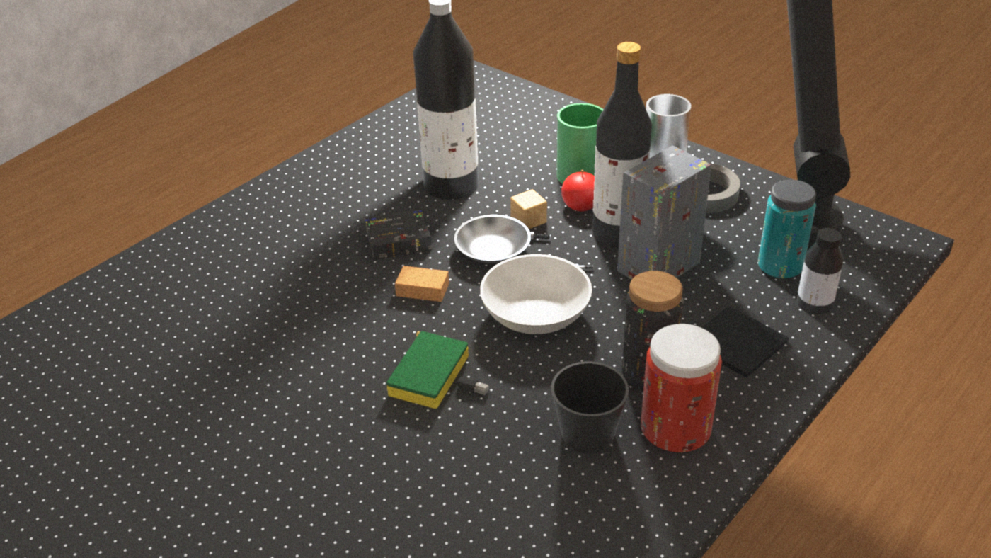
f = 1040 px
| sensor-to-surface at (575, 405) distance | 4.1 ft |
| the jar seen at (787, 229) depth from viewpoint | 4.6 ft |
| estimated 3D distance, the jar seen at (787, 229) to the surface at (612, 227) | 0.8 ft |
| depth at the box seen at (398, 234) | 5.0 ft |
